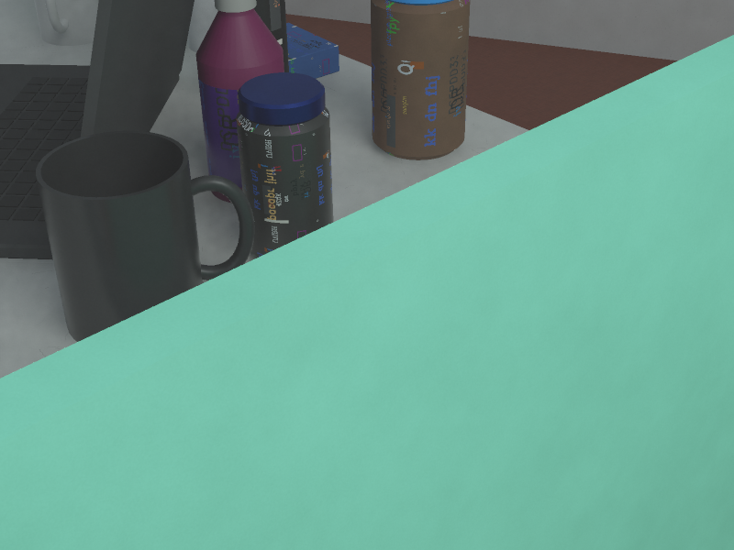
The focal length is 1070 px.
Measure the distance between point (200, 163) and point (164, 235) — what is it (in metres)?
0.26

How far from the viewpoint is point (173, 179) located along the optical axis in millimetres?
631

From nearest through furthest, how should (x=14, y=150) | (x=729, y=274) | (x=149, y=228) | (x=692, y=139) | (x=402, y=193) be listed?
(x=402, y=193) → (x=692, y=139) → (x=729, y=274) → (x=149, y=228) → (x=14, y=150)

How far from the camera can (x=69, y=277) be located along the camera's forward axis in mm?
651

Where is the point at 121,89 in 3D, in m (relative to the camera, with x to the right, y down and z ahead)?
(-0.174, -0.132, 0.761)

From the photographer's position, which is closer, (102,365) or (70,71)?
(102,365)

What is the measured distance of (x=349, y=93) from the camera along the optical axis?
100.5cm

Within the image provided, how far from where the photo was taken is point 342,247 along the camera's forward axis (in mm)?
295

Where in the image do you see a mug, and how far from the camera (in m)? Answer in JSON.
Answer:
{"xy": [130, 231], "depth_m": 0.625}

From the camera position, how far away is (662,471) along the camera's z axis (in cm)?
50.6

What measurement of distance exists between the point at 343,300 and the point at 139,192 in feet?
1.16

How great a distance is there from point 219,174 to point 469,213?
0.53 m

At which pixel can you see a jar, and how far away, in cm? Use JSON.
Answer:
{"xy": [284, 157], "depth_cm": 70.3}

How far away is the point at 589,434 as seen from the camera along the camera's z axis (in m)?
0.43

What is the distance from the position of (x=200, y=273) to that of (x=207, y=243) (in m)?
0.09

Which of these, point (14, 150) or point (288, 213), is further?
point (14, 150)

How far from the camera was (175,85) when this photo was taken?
1.02 meters

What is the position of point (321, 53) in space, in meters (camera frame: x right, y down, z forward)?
(-0.043, -0.212, 1.025)

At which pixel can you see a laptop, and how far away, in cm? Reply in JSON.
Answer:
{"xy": [56, 103], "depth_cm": 96.3}

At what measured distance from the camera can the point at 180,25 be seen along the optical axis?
952 mm
